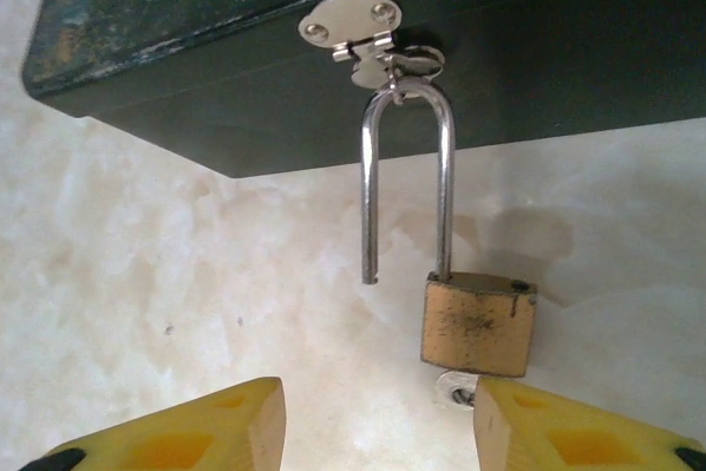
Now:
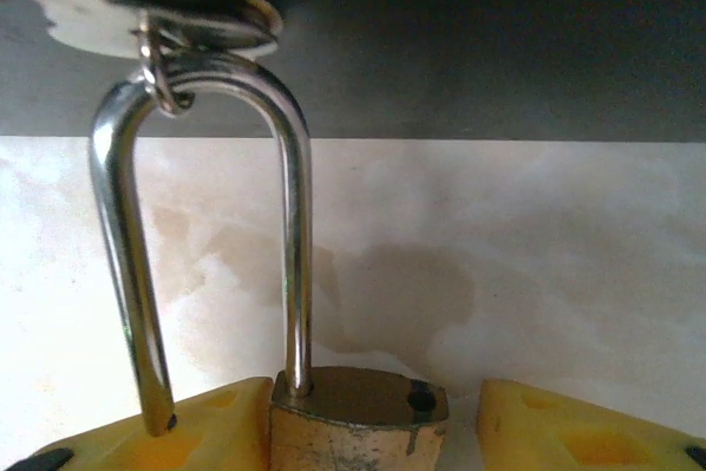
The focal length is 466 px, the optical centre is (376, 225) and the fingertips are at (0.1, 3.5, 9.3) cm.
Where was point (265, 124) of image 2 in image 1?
[430, 132]
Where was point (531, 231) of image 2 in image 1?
[612, 189]
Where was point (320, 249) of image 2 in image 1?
[465, 217]
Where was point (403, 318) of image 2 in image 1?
[523, 254]
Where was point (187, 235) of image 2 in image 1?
[383, 218]
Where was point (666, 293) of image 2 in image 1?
out of view
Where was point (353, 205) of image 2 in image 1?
[487, 187]
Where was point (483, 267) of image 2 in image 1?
[578, 215]
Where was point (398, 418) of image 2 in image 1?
[504, 289]
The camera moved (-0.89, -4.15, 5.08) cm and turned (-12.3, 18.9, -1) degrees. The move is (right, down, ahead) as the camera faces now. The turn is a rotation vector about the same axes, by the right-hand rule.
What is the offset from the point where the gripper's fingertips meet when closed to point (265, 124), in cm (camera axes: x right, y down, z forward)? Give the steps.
In image 1: (430, 132)
Lens distortion: small
Corrected for the turn = (430, 132) rotated by (12.3, -18.9, 1) degrees = (275, 18)
Parallax in y = 18 - 124 = -106 px
Pixels from centre = 18 - 225 = -207 px
Depth = (focal length * move down - pixels from centre * move ahead) / parallax = (466 * (-4.15) - (-207) * 5.08) / (-106) = (-1933.9 - (-1051.56)) / (-106) = -882.34 / (-106) = 8.3 cm
Right of the camera = (x - centre x) * depth / focal length = (265 - 376) * 8.3 / 466 = -2.0 cm
Down from the camera = (y - centre y) * depth / focal length = (124 - 225) * 8.3 / 466 = -1.8 cm
Offset = (right, down, depth) - fingertips = (-2.0, -1.8, 8.3) - (0.1, 3.5, 9.3) = (-2.1, -5.3, -1.0) cm
Is that point where the fingertips would close? no
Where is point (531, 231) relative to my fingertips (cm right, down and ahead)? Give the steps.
In image 1: (612, 189)
Lens distortion: small
Corrected for the turn = (612, 189) rotated by (12.3, -18.9, 1) degrees = (447, 96)
Parallax in y = 96 - 231 = -135 px
Pixels from centre = 96 - 225 = -129 px
Depth = (focal length * move down - pixels from centre * move ahead) / parallax = (466 * (-4.15) - (-129) * 5.08) / (-135) = (-1933.9 - (-655.32)) / (-135) = -1278.58 / (-135) = 9.5 cm
Right of the camera = (x - centre x) * depth / focal length = (531 - 376) * 9.5 / 466 = 3.2 cm
Down from the camera = (y - centre y) * depth / focal length = (231 - 225) * 9.5 / 466 = 0.1 cm
Offset = (right, down, depth) - fingertips = (3.2, 0.1, 9.5) - (0.1, 3.5, 9.3) = (3.1, -3.4, 0.2) cm
Is that point where the fingertips would close? no
